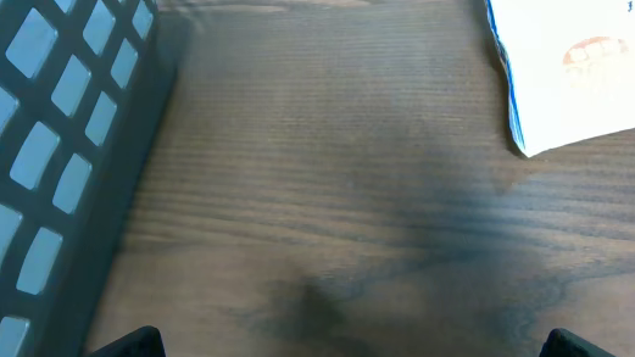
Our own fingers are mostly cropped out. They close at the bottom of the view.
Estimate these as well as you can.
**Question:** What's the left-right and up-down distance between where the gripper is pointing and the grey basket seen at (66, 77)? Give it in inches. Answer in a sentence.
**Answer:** The lateral and vertical move bringing the gripper in line with the grey basket seen at (66, 77) is 5 in to the left and 2 in up.

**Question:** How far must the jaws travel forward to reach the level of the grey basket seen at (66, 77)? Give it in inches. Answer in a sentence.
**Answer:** Projected onto the approach axis, the distance from the fingertips to the grey basket seen at (66, 77) comes to 4 in.

